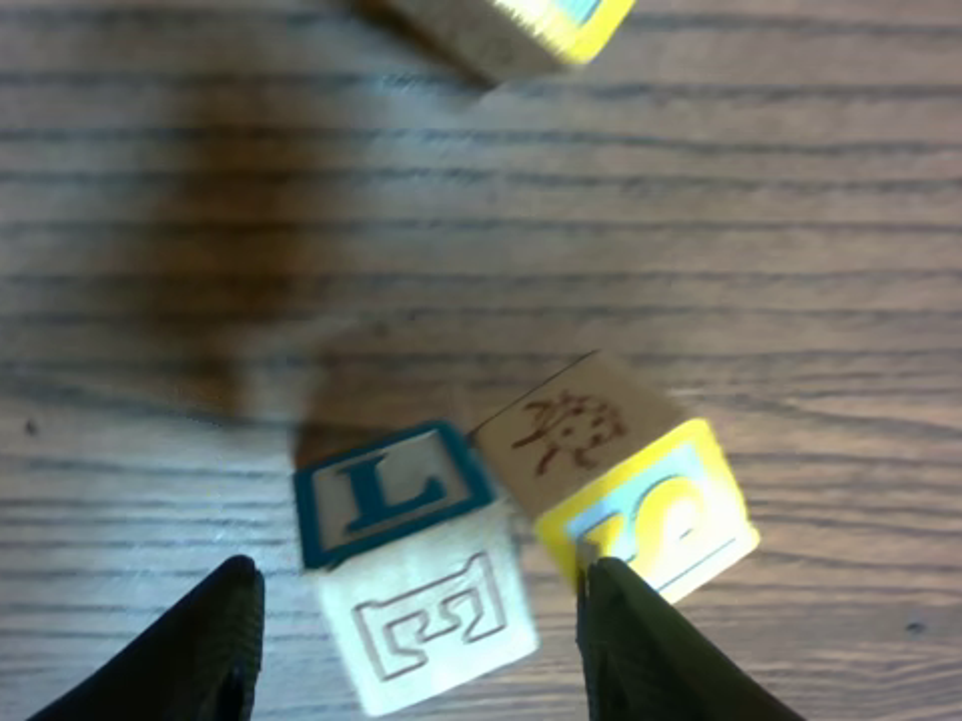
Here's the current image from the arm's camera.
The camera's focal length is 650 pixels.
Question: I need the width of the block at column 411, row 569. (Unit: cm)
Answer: 2.8 centimeters.

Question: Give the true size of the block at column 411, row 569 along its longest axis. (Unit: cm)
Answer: 4.0 centimeters.

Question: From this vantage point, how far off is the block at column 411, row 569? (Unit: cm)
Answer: 9.1 centimeters.

